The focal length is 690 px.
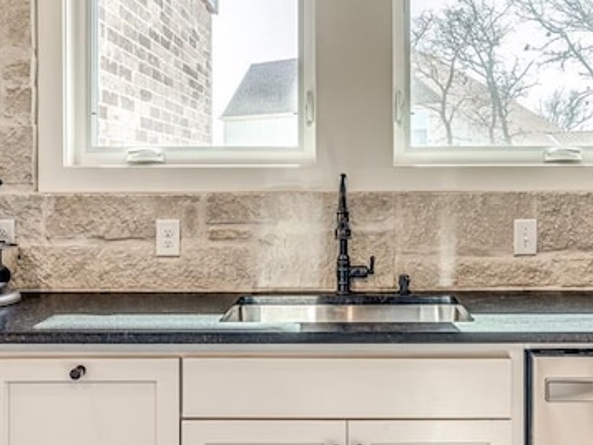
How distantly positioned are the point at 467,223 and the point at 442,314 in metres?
0.32

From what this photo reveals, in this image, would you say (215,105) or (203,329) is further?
(215,105)

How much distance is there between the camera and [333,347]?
5.77ft

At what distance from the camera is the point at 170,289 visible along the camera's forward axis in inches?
94.8

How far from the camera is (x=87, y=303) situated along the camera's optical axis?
2235 mm

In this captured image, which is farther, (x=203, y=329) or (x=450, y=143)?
(x=450, y=143)

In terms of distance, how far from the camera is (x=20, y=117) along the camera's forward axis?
2419 millimetres

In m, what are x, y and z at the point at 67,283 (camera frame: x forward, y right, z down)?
(2.43, -0.77, 0.20)

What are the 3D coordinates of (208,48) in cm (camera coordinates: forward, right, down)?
(246, -31, -62)

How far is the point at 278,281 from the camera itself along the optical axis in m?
2.37

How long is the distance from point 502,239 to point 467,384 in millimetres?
701

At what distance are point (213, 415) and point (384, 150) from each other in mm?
1031

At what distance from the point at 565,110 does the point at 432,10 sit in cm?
59

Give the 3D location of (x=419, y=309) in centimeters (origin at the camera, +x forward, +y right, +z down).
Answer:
(227, 41, 29)

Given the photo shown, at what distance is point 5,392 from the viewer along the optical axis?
185 centimetres

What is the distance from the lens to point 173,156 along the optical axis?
98.2 inches

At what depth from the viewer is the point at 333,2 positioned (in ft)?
7.59

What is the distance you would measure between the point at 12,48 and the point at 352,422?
1.68 meters

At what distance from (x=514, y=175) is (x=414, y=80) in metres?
0.48

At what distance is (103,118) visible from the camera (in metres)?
2.51
